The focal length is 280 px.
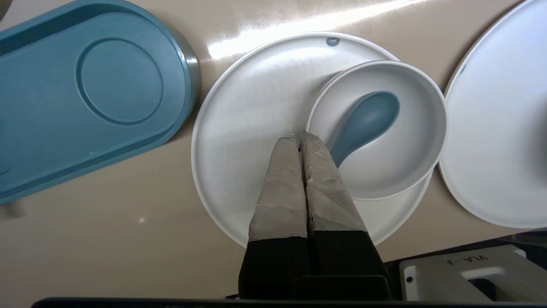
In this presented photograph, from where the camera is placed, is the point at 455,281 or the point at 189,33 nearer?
the point at 189,33

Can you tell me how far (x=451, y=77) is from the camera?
25.7cm

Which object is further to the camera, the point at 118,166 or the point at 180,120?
the point at 118,166

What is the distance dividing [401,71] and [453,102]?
0.088 meters

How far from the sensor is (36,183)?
25.4cm

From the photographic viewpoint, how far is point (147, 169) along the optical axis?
291mm

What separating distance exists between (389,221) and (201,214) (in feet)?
0.679

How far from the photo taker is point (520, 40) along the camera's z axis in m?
0.251

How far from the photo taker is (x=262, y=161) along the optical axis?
0.283 m

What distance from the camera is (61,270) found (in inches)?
13.05

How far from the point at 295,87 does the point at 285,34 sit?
48 millimetres

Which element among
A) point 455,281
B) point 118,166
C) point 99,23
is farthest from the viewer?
point 455,281

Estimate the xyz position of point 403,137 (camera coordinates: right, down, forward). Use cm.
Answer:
(11.8, -1.8, 25.2)

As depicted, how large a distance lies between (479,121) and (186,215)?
320mm

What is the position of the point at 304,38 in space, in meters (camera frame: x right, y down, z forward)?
(0.028, -0.105, 0.247)

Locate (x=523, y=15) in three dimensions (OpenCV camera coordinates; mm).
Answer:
(220, -125, 243)

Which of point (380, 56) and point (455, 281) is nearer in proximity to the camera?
point (380, 56)

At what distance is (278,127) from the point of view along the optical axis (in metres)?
0.273

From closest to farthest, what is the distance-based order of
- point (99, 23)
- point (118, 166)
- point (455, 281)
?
1. point (99, 23)
2. point (118, 166)
3. point (455, 281)

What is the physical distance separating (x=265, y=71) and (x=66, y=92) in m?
0.172

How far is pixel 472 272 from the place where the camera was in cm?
46.7

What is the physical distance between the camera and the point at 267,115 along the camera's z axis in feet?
0.881

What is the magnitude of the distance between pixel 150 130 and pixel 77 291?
0.827 feet
